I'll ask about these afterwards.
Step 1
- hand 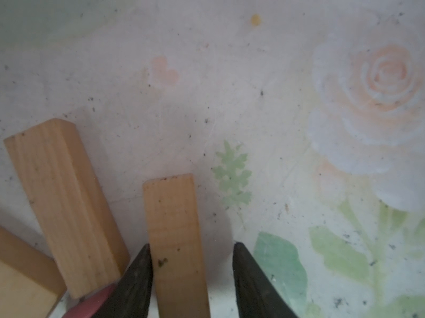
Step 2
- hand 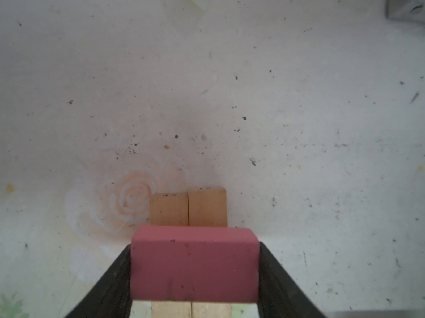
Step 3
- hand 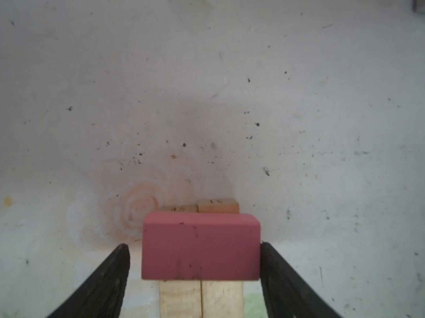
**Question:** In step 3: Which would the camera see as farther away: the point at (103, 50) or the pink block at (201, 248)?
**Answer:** point at (103, 50)

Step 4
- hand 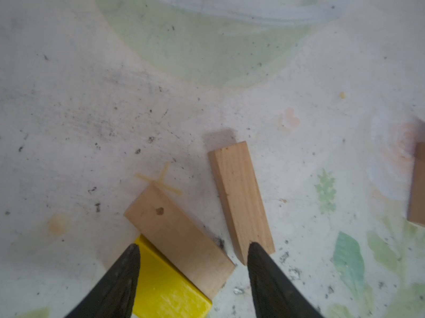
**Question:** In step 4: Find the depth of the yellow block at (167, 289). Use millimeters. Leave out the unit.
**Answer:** 108

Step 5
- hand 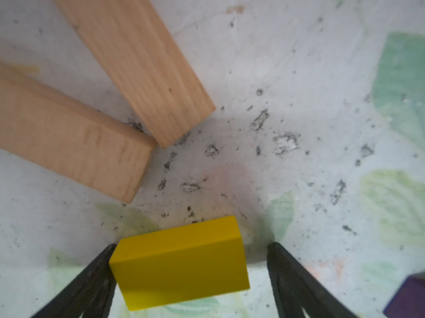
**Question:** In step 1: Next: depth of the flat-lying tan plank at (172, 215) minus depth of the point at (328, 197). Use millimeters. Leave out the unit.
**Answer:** -32

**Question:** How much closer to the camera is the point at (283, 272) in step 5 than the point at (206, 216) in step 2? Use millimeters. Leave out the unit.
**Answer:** 29

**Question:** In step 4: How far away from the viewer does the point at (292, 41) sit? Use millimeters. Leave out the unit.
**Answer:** 160

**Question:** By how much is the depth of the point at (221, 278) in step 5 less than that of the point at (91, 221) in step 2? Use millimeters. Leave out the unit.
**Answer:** 35

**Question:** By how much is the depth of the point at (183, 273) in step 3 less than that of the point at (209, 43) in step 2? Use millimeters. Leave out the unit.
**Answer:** 41

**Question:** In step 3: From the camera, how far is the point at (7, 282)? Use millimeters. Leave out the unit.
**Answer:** 106

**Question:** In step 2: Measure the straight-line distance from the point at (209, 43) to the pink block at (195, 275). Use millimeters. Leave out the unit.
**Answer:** 140

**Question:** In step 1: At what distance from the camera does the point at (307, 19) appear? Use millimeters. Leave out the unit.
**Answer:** 108

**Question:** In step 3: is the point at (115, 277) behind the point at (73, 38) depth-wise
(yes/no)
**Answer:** no

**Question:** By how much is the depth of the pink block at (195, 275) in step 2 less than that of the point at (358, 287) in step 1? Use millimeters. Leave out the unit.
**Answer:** 35

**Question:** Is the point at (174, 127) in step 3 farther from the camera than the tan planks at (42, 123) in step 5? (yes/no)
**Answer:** yes

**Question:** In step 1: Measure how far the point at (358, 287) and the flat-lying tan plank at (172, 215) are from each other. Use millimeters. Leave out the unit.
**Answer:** 122

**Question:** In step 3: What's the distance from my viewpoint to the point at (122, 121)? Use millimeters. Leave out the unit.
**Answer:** 114

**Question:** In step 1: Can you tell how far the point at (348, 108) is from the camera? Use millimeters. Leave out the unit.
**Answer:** 114

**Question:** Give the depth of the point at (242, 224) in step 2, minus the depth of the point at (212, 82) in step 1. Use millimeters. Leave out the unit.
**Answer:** 33

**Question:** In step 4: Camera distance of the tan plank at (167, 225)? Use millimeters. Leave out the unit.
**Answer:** 108

